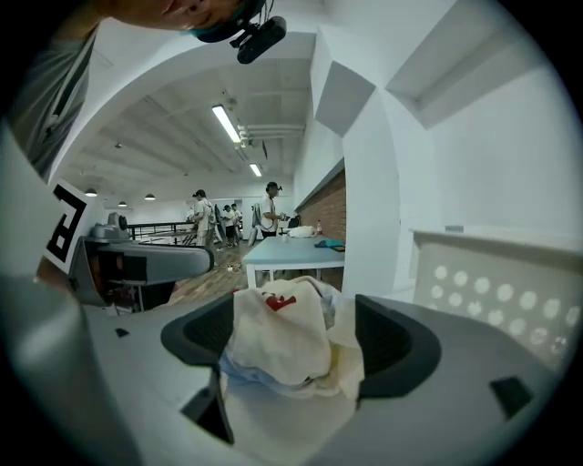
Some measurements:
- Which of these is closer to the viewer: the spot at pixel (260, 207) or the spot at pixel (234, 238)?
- the spot at pixel (260, 207)
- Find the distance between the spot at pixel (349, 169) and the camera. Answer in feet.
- about 2.1 ft
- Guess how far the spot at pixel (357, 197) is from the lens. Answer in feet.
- about 1.9 ft
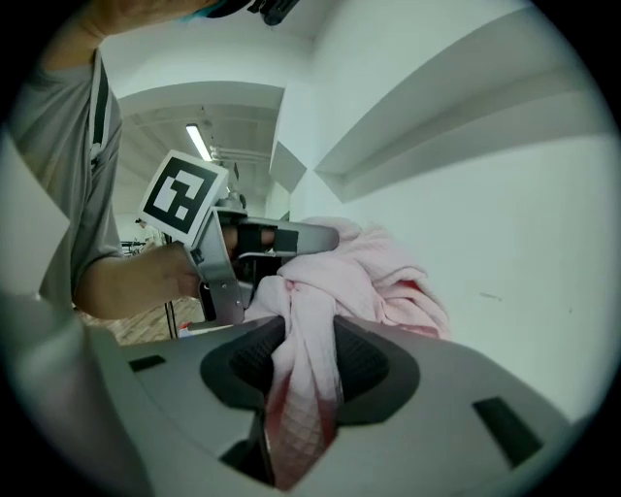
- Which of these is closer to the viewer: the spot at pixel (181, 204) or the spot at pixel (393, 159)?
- the spot at pixel (181, 204)
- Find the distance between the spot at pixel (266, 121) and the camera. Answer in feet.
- about 6.1 ft
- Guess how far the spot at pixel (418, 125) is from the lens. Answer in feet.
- about 0.9 ft
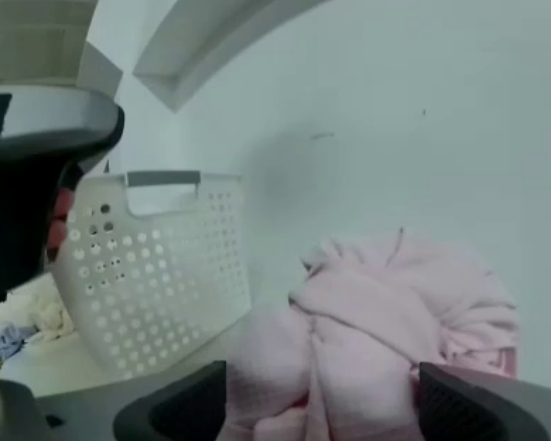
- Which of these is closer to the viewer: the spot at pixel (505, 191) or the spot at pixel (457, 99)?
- the spot at pixel (505, 191)
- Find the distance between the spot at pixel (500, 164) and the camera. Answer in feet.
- about 0.6 ft
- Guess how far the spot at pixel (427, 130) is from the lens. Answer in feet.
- about 0.8 ft
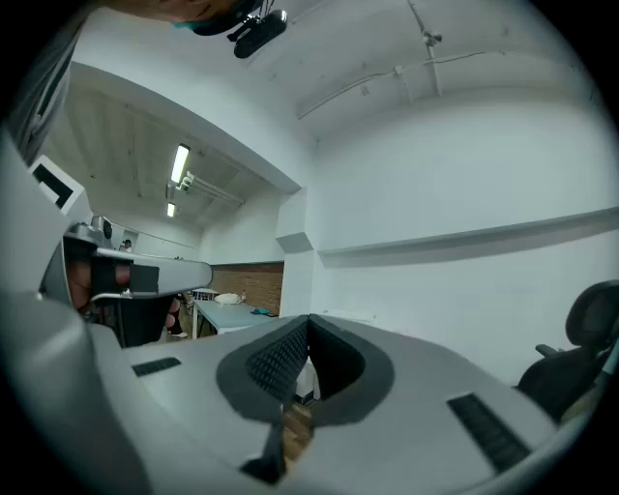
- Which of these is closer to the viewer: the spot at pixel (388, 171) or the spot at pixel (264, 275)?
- the spot at pixel (388, 171)
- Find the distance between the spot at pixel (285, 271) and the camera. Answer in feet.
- about 4.9 ft
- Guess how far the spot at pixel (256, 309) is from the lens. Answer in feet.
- about 5.2 ft
